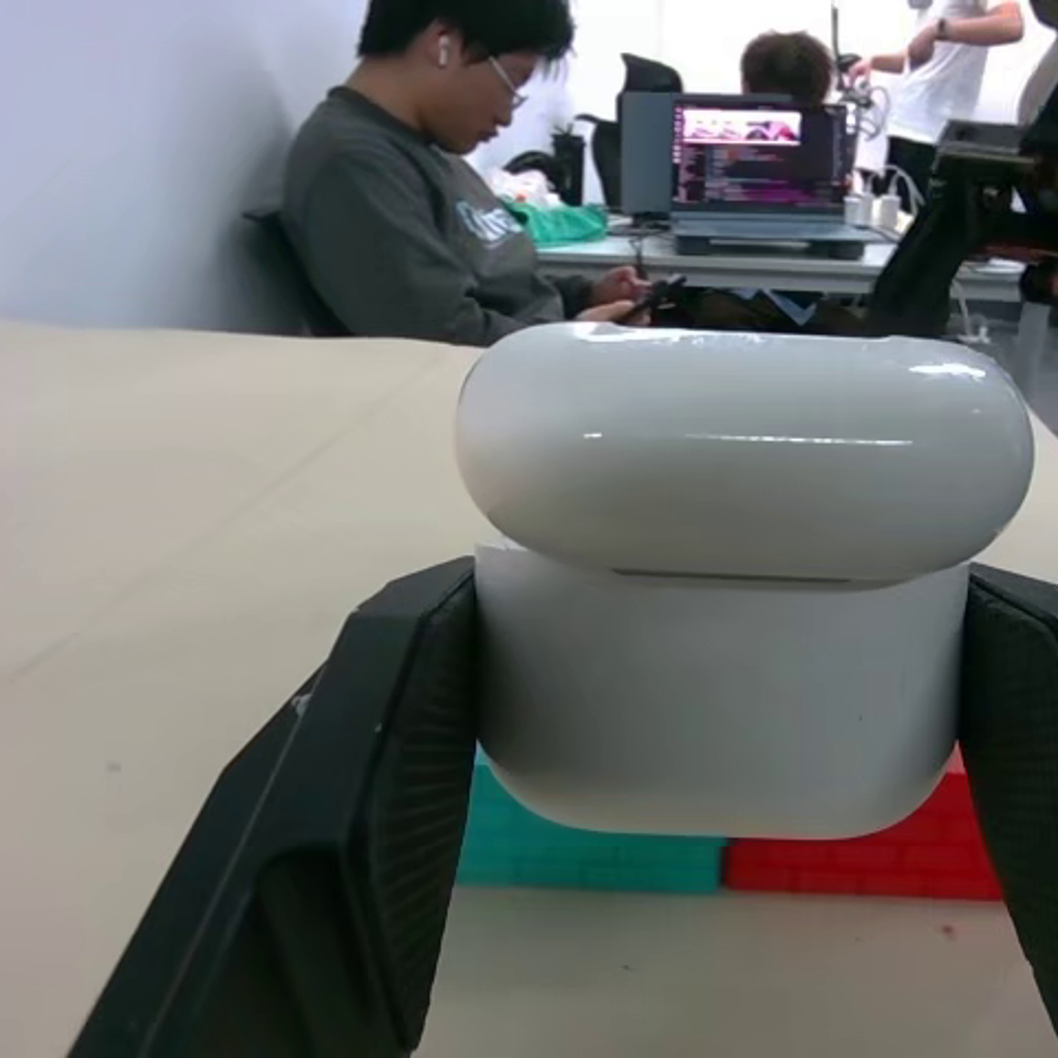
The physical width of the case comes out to 5 cm.
